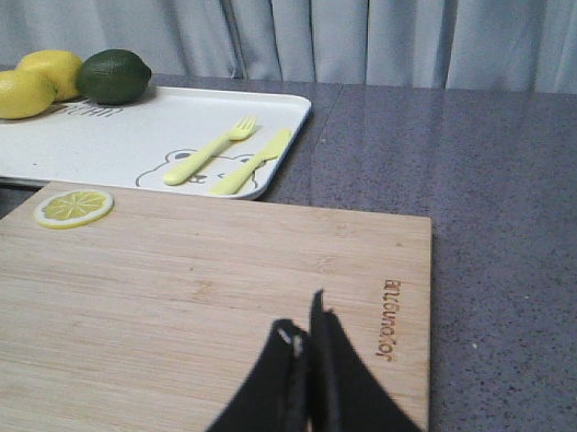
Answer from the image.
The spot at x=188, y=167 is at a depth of 50.9 cm.
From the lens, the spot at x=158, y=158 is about 54.5 cm away.
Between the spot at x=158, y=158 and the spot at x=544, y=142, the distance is 40.2 cm.
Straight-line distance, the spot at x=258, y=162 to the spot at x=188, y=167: 6.7 cm.
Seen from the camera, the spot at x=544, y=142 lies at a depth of 56.7 cm.
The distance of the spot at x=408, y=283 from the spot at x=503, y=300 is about 6.6 cm.
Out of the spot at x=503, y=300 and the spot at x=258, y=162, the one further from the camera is the spot at x=258, y=162.
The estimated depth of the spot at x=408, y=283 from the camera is 34.5 cm.
